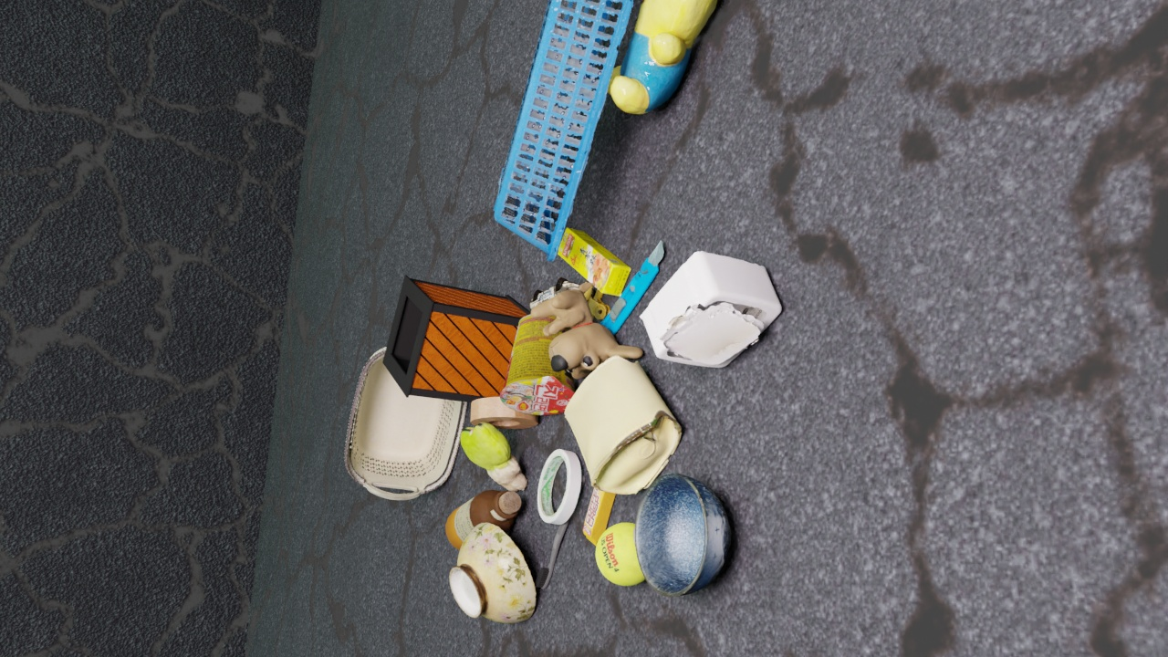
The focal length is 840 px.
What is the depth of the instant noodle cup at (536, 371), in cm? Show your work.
Endpoints: (536, 318), (536, 416)
Real size ≈ 12.9 cm
Size in pixels = 416 - 318 = 98 px
Depth = focal length × real size / size in pixels = 840 × 12.9 / 98 = 110.6 cm
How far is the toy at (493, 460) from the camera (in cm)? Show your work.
Endpoints: (477, 424), (514, 491)
Real size ≈ 10.6 cm
Size in pixels = √((514 - 477)² + (491 - 424)²) = 77 px
Depth = focal length × real size / size in pixels = 840 × 10.6 / 77 = 115.6 cm
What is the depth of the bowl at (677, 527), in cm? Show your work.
Endpoints: (678, 474), (678, 595)
Real size ≈ 11.7 cm
Size in pixels = 595 - 474 = 121 px
Depth = focal length × real size / size in pixels = 840 × 11.7 / 121 = 81.2 cm
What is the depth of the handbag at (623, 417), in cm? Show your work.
Endpoints: (584, 378), (652, 482)
Real size ≈ 13.7 cm
Size in pixels = √((652 - 584)² + (482 - 378)²) = 124 px
Depth = focal length × real size / size in pixels = 840 × 13.7 / 124 = 92.8 cm
